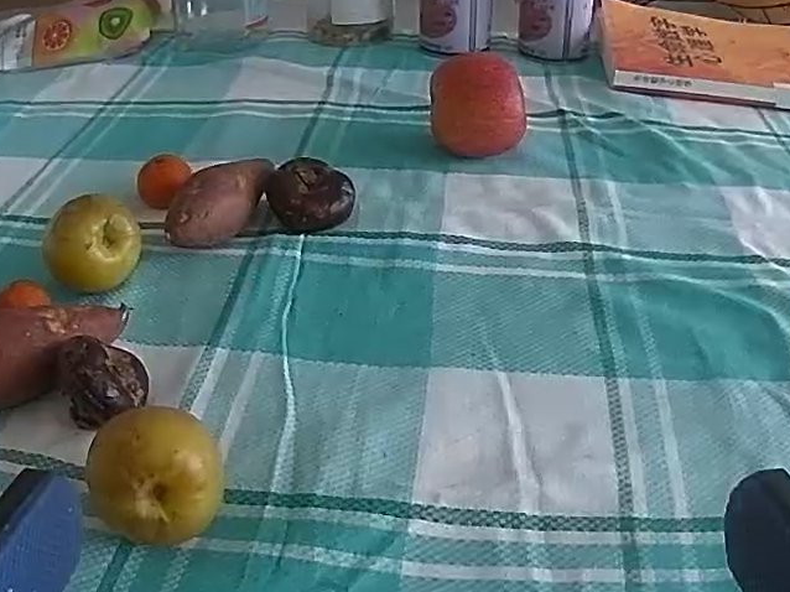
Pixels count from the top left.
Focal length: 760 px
[request] A list of the two items meant to run from right to left was accidentally written left to right. Which item heads that mistaken list, the red apple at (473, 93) or the dark brown rotten fruit at (308, 193)?
[reply] the dark brown rotten fruit
[request] If a robot used the dark brown rotten fruit at (308, 193)'s position as its estimate of where the red apple is, which way would that estimate be off in the image, left or right?
[reply] left
[request] Ranked by vertical place in the image, with rank 1 nearest the top edge, which of the red apple or the dark brown rotten fruit at (308, 193) has the lower-numbered rank?
[reply] the red apple
